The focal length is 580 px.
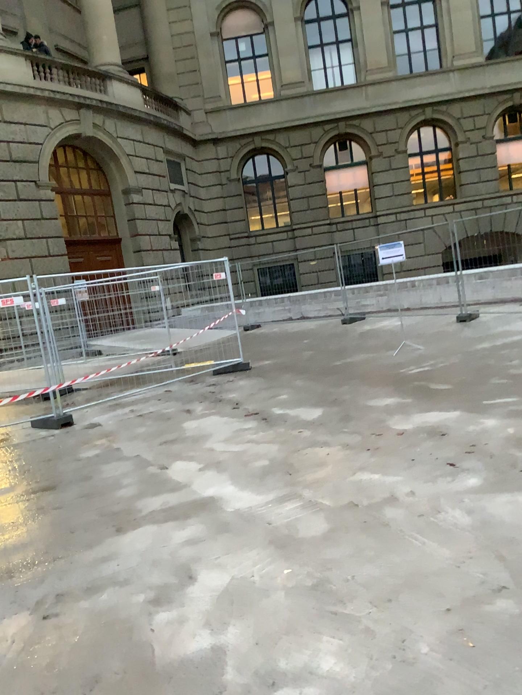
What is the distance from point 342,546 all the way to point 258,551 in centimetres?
45

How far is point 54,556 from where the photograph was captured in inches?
135

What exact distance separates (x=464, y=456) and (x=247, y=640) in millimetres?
2283

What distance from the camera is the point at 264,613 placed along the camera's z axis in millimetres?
2480

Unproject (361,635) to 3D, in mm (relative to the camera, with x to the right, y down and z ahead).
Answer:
(393, 1141, 2225)

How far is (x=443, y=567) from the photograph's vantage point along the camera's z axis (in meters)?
2.62

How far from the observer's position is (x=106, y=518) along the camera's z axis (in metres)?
3.89

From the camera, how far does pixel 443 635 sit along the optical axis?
2.15 metres

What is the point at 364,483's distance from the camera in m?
3.83

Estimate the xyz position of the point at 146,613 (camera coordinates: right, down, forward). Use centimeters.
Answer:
(-51, 124, 261)

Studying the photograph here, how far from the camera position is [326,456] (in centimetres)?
453

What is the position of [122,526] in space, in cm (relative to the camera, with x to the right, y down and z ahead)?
(-88, 120, 370)

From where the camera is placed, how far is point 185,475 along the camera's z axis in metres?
4.59

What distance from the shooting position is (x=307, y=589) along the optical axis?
263cm
